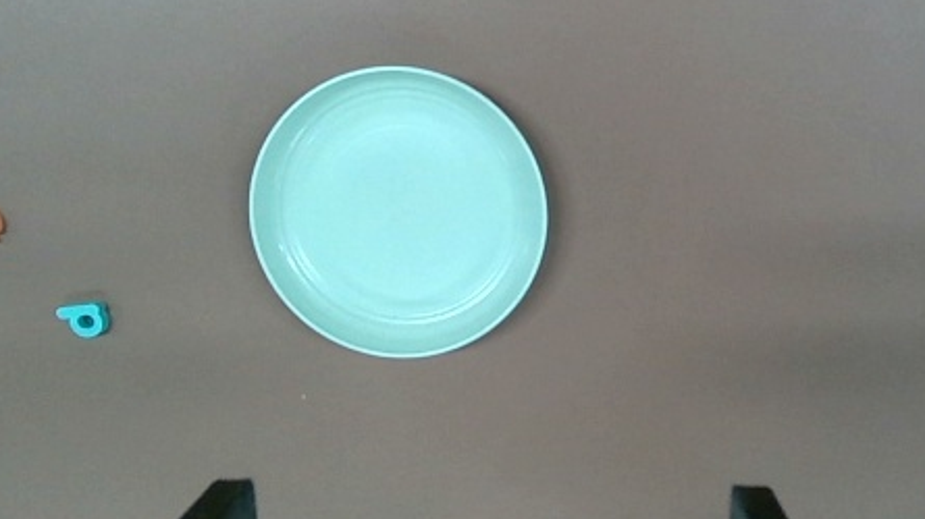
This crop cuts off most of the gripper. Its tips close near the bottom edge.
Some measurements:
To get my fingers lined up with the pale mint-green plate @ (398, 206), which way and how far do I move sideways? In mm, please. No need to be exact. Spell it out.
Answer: Left by ninety-three millimetres.
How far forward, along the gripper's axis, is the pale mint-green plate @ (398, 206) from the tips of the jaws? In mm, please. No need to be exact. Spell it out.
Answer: Three hundred ninety-six millimetres.
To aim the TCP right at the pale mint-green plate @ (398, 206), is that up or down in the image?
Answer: Up.
